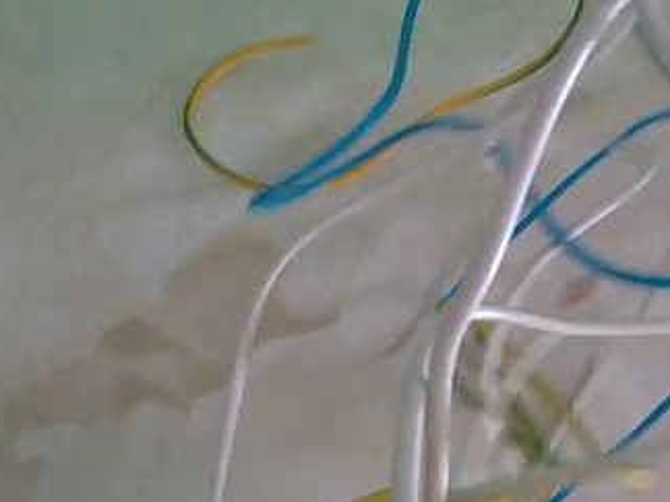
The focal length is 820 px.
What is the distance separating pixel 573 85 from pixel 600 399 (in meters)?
0.080

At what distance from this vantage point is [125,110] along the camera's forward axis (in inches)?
6.92

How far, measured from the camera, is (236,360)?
0.530 feet

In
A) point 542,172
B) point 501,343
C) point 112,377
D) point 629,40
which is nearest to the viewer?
point 112,377

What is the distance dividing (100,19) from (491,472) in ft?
0.420

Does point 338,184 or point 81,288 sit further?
point 338,184

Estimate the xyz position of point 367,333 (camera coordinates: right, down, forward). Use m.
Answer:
(0.007, 0.017, 0.170)

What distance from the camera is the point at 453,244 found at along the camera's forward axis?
0.183 m

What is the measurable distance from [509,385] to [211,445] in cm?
6.4

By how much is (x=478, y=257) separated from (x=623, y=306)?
0.053m

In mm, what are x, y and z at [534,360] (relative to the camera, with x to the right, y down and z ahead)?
(44, 24, 177)

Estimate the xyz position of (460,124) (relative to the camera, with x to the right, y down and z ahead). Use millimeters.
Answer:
(31, -31, 196)

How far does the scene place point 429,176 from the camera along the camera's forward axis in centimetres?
18.8

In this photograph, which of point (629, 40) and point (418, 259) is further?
point (629, 40)

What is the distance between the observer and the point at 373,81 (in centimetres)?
19.4

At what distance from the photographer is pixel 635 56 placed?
0.220m

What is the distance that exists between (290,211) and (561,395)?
0.072 meters

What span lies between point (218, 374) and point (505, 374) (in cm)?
6.1

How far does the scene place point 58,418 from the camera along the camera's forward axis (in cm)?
15.0

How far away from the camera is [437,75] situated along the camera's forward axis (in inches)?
7.86

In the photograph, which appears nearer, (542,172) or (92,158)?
(92,158)

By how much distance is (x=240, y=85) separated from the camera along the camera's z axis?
185mm

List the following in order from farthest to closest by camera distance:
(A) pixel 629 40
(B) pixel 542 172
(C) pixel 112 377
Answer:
(A) pixel 629 40 → (B) pixel 542 172 → (C) pixel 112 377
